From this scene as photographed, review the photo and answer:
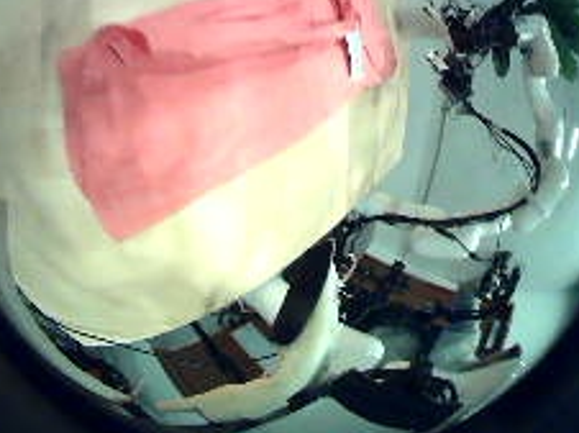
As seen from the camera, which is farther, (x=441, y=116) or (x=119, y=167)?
(x=441, y=116)

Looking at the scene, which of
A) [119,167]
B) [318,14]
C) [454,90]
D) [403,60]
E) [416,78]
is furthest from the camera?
[416,78]

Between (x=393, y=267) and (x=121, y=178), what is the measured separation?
0.61 meters

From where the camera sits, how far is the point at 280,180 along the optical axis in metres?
0.31

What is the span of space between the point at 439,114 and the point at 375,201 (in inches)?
33.51

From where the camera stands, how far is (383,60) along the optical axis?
0.32 meters

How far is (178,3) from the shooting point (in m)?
0.08

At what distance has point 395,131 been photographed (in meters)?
0.66

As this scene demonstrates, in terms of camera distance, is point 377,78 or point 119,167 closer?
point 119,167

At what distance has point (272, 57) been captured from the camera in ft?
0.56

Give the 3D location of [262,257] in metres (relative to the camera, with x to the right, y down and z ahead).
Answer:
(-0.049, 0.078, 0.390)

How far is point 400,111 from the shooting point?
62.7 cm

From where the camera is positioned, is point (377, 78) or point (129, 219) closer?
point (129, 219)

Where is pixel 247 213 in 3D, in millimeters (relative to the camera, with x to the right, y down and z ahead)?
(-62, -2, 302)

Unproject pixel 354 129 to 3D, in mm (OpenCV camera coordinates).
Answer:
(156, -190, 410)

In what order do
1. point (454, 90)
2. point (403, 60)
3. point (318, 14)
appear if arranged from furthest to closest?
point (403, 60), point (454, 90), point (318, 14)

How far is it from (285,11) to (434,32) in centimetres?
61.0

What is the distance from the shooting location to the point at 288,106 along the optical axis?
22.9 cm

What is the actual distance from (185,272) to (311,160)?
0.27 meters

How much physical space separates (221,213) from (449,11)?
57.2 centimetres

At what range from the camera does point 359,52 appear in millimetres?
244

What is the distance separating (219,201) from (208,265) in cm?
11.4

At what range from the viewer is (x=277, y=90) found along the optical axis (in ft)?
0.67
